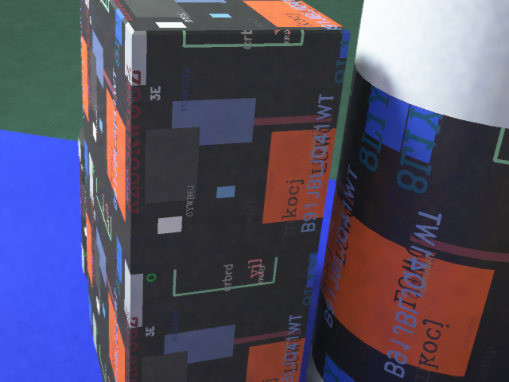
**Question:** camera distance: the spot at pixel (86, 264) less than the spot at pixel (289, 134)?
**Answer:** No.

**Question:** Say which is nearer to the lens: the spot at pixel (488, 67) or the spot at pixel (357, 17).
**Answer:** The spot at pixel (488, 67).

**Question:** Order the spot at pixel (17, 185) and the spot at pixel (66, 341) by distance to the camera: which is closest?
**Answer:** The spot at pixel (66, 341).

**Question:** What's the depth of the spot at pixel (386, 26) in this frame?
**Answer:** Approximately 201 millimeters.

**Question:** distance the spot at pixel (357, 17) and the spot at pixel (386, 26)
**Answer:** Approximately 3511 millimeters.

**Question:** How distant is the spot at pixel (488, 67) from the spot at pixel (86, 264)?
**Answer:** Approximately 242 millimeters.

